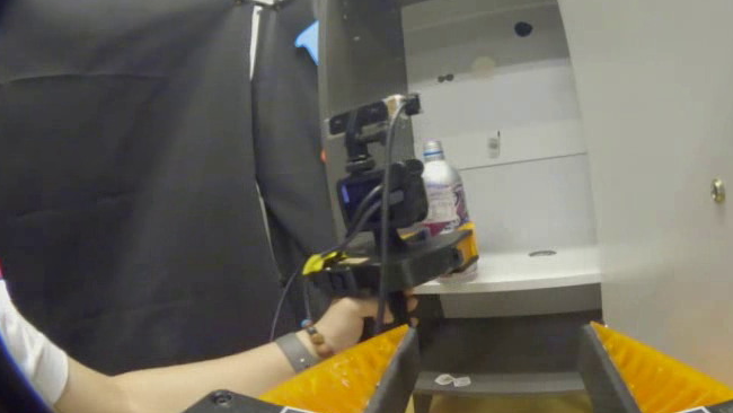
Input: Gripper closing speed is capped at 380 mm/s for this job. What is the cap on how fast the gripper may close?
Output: The gripper's closing speed is capped at 380 mm/s.
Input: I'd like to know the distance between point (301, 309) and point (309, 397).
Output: Just about 43.0 inches.
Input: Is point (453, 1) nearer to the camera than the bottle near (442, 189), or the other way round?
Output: the bottle near (442, 189)
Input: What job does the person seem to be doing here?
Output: Handling a bottle with a hand-held gripper
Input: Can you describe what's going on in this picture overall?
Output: A person's arm reaches in from the left, holding a black hand-held device with cameras and cables mounted on it near a pale cabinet. A bottle stands on a shelf behind the device, and dark curtains hang on the left. Two orange gripper fingers show at the bottom of the view.
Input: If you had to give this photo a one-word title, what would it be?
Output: Reaching
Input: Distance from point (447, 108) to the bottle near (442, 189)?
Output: I get 11.9 inches.
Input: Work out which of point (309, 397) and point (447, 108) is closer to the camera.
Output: Point (309, 397), by the look of it.
